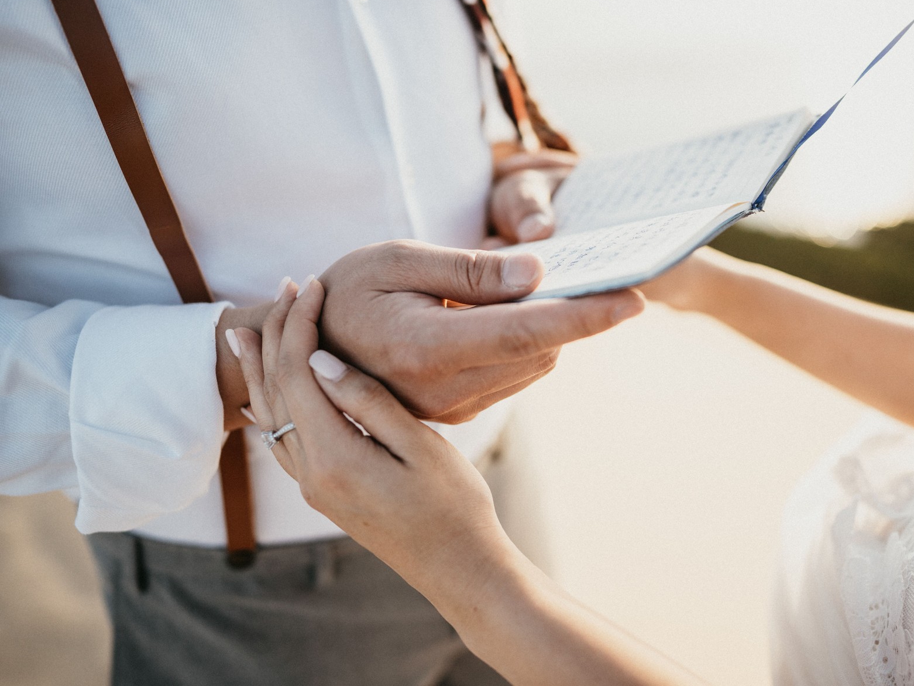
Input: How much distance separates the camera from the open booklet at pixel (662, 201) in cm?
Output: 42.5 centimetres
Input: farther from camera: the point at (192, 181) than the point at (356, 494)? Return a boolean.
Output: true
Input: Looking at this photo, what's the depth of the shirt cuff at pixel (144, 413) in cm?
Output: 39.3 centimetres
